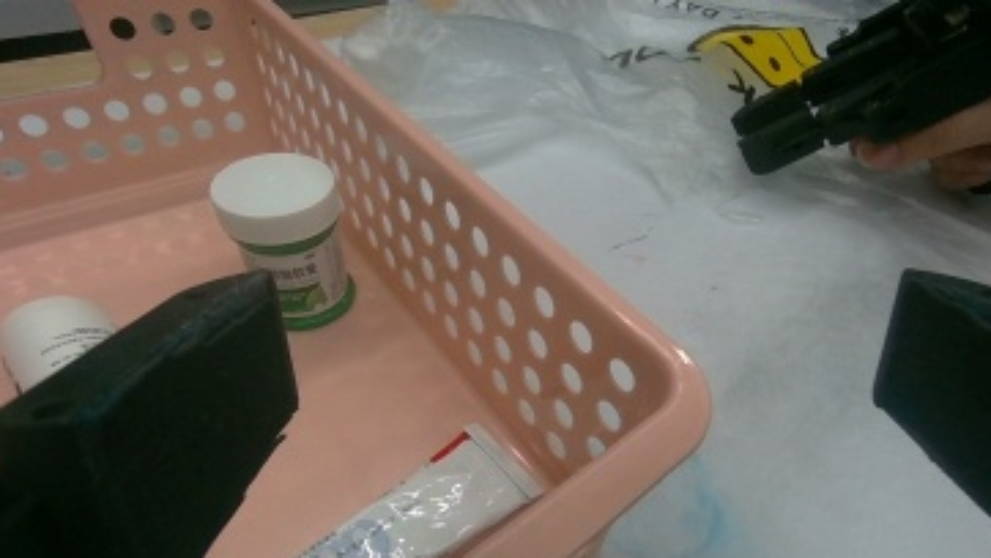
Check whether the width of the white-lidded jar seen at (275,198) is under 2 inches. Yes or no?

yes

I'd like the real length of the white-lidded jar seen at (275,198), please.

2.6 inches

